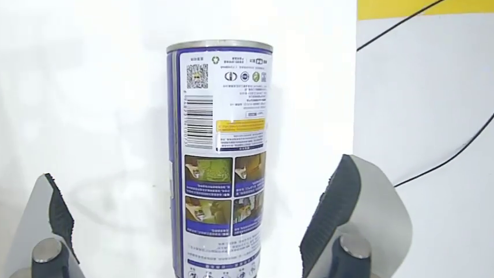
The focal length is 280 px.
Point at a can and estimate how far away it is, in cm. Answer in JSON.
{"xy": [216, 81], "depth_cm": 14.7}
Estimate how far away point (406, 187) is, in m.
0.837
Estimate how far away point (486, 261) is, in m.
0.881
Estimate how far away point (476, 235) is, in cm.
86.3
